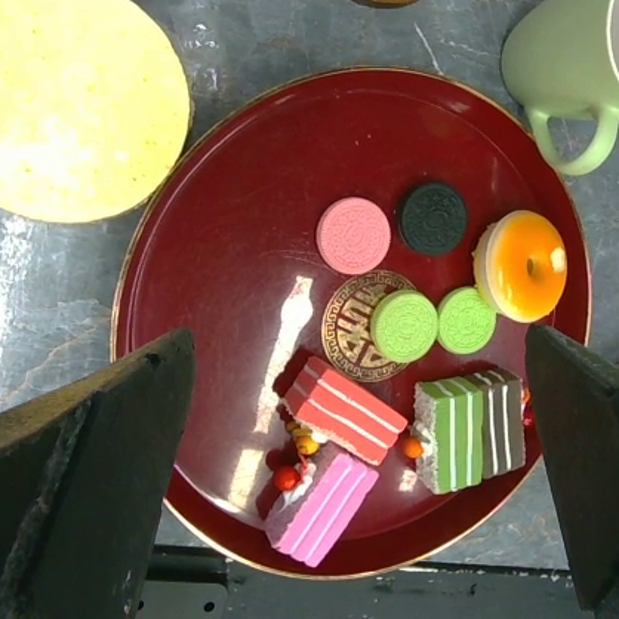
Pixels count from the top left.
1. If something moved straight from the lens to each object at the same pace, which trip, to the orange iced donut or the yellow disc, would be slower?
The orange iced donut.
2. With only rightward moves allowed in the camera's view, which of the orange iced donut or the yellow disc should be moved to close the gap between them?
The yellow disc.
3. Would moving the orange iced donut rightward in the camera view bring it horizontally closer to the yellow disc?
No.
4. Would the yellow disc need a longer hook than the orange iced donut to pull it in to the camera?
No.
